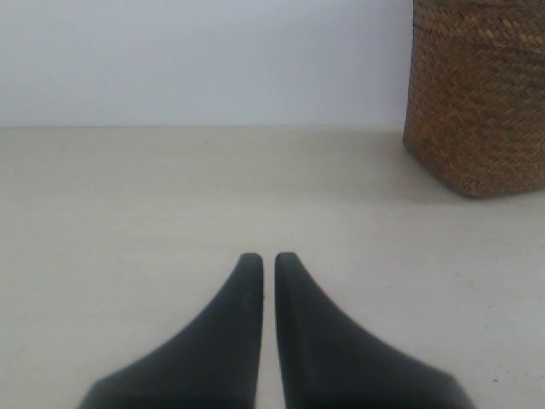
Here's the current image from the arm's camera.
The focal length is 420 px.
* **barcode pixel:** no barcode visible
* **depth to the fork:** can't see any fork
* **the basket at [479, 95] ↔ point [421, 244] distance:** 165 millimeters
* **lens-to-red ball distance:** red ball not found
